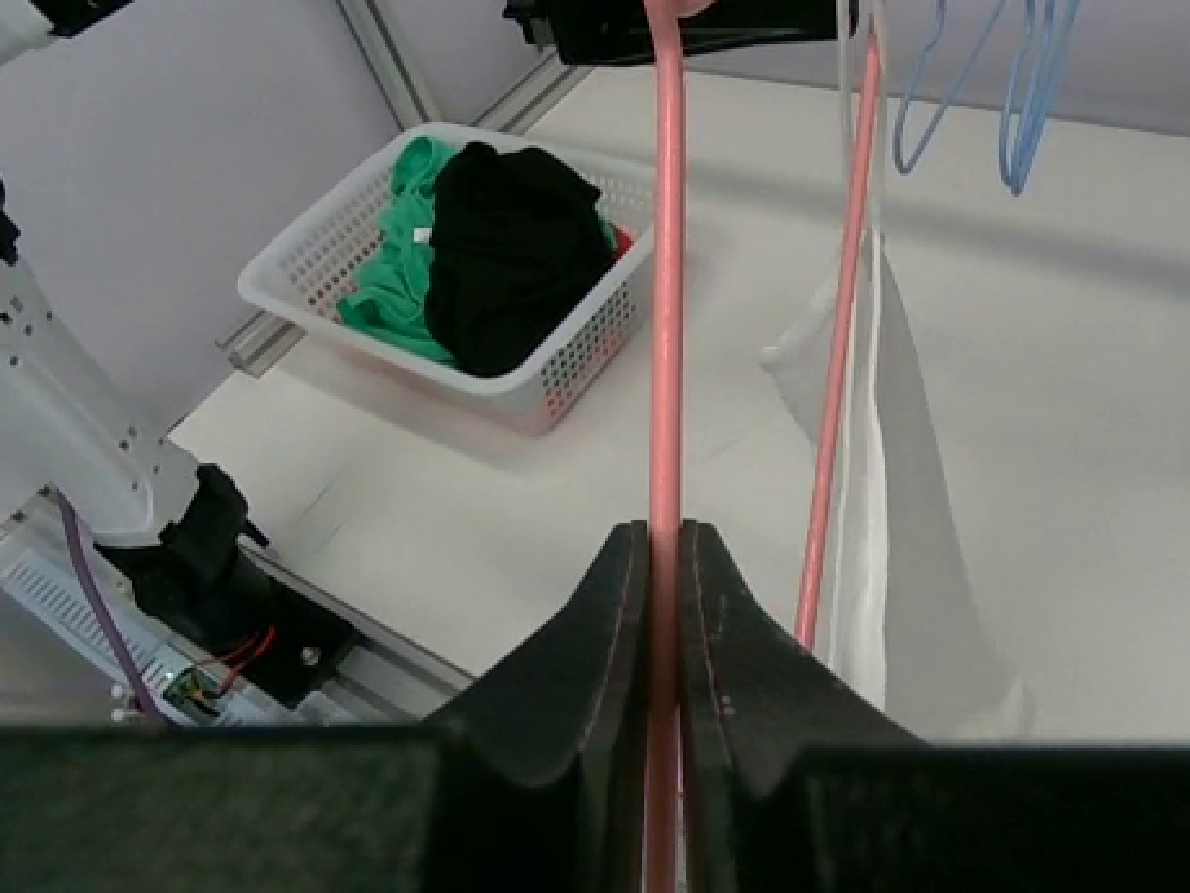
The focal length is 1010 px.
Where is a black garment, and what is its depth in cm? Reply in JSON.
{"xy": [518, 239], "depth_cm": 77.2}
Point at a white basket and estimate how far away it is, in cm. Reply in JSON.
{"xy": [303, 270], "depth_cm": 92.6}
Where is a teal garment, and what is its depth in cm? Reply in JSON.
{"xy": [386, 309], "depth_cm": 81.8}
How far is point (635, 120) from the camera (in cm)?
111.4
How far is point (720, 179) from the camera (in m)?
1.005
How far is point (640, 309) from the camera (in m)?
0.863
